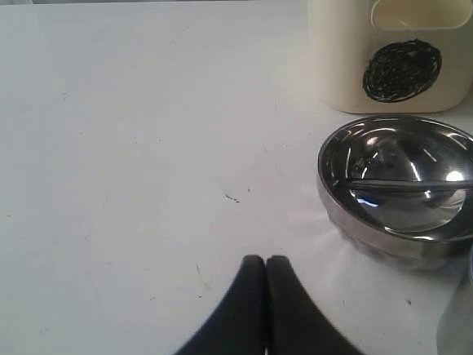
**How far does the circle bin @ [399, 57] lie from the point of view of this shot in centimetres? Round it.**
34 centimeters

**Is the gripper pointing at the steel bowl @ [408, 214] tightly enough, meaning within 5 centimeters?**
no

**I need the approach-axis distance from the fingertips to the steel bowl. I need it in centimetres. Round it.**
14 centimeters

**How far is the spoon from the end of the gripper fingers in centimetres? Round it.**
18 centimeters

**Left or right: which way must the jaws travel to line up with the circle bin?**
right

